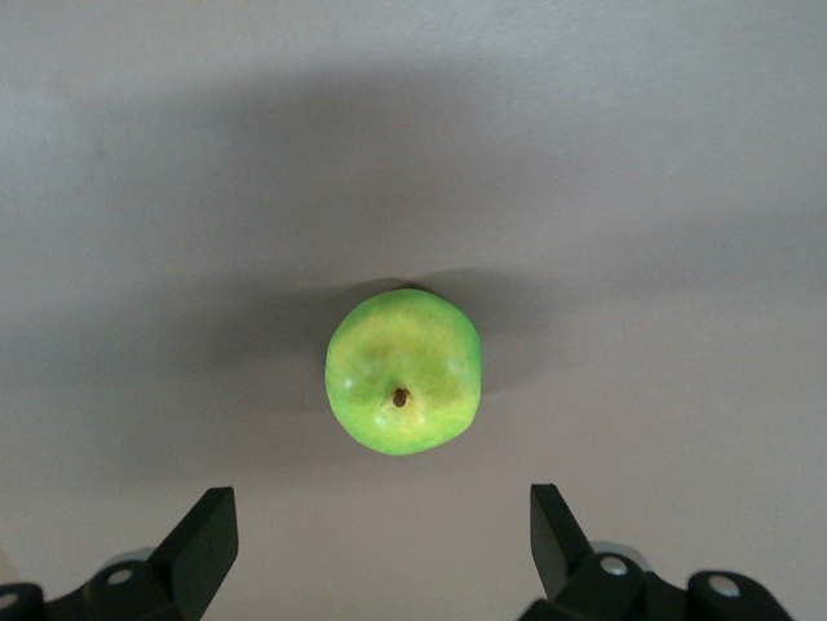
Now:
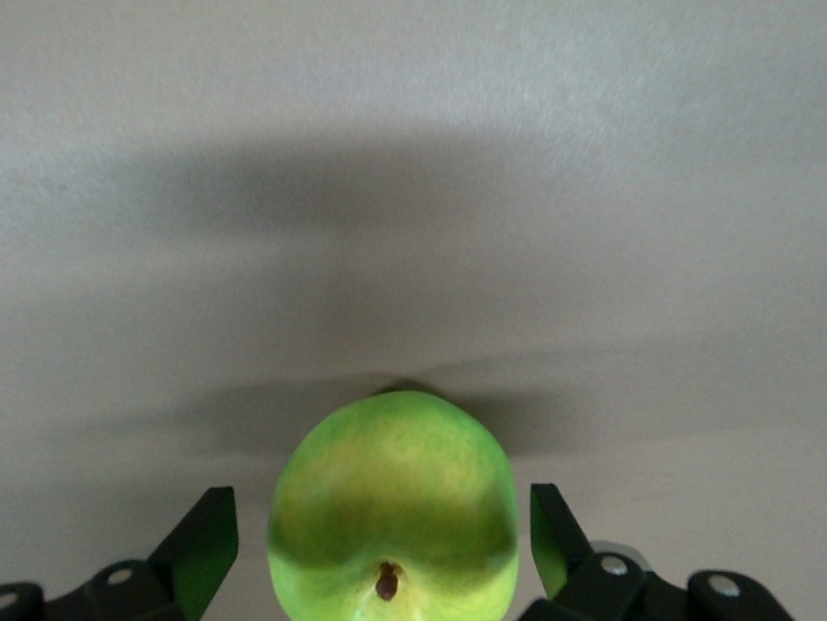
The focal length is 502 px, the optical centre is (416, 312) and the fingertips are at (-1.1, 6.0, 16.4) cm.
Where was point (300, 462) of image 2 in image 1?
[344, 328]
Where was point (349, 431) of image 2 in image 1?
[374, 310]
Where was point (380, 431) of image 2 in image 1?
[394, 308]
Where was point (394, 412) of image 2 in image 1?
[402, 298]
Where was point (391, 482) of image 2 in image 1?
[401, 336]
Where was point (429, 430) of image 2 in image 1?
[424, 308]
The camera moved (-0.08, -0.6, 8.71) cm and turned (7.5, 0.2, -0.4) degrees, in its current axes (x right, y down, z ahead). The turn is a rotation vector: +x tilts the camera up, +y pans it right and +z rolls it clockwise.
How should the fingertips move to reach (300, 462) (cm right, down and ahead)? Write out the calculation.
Match in image 1: (344, 328)
Lens distortion: small
With the camera's turn undone = (344, 328) rotated by (-7.5, -0.2, 0.4) degrees = (341, 394)
Parallax in y = 394 - 462 = -68 px
Pixels from centre = 394 - 312 = 82 px
Depth = (focal length × move down - pixels from centre × move ahead) / parallax = (502 × (-0.6) - 82 × 8.71) / (-68) = (-301.2 - 714.22) / (-68) = -1015.42 / (-68) = 14.9 cm
Right of the camera = (x - centre x) × depth / focal length = (300 - 416) × 14.9 / 502 = -3.4 cm
Down from the camera = (y - centre y) × depth / focal length = (462 - 312) × 14.9 / 502 = 4.5 cm
Offset = (right, down, depth) - fingertips = (-3.4, 4.5, 14.9) - (-1.1, 6.0, 16.4) = (-2.3, -1.5, -1.5) cm
Between the fingers? maybe
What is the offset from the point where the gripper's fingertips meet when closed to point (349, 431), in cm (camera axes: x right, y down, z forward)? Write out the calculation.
Match in image 1: (374, 310)
Lens distortion: small
With the camera's turn undone = (374, 310) rotated by (-7.5, -0.2, 0.4) degrees = (372, 376)
Parallax in y = 376 - 431 = -55 px
Pixels from centre = 376 - 312 = 64 px
Depth = (focal length × move down - pixels from centre × move ahead) / parallax = (502 × (-0.6) - 64 × 8.71) / (-55) = (-301.2 - 557.44) / (-55) = -858.64 / (-55) = 15.6 cm
Right of the camera = (x - centre x) × depth / focal length = (349 - 416) × 15.6 / 502 = -2.1 cm
Down from the camera = (y - centre y) × depth / focal length = (431 - 312) × 15.6 / 502 = 3.7 cm
Offset = (right, down, depth) - fingertips = (-2.1, 3.7, 15.6) - (-1.1, 6.0, 16.4) = (-1.0, -2.3, -0.8) cm
Between the fingers? no
